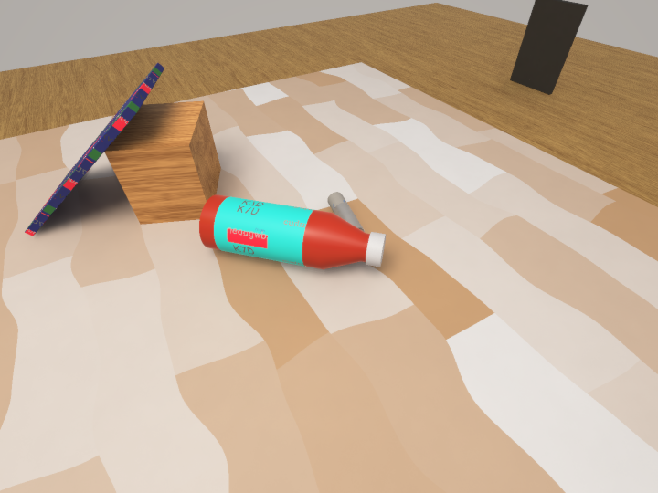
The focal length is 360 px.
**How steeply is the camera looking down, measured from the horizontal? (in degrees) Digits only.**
44

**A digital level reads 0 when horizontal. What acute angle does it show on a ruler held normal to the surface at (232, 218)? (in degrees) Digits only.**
56

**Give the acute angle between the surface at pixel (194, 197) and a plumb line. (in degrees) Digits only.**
0

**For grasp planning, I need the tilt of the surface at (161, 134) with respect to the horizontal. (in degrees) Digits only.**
0

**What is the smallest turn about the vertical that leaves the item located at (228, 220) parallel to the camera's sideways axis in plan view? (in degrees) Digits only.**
15

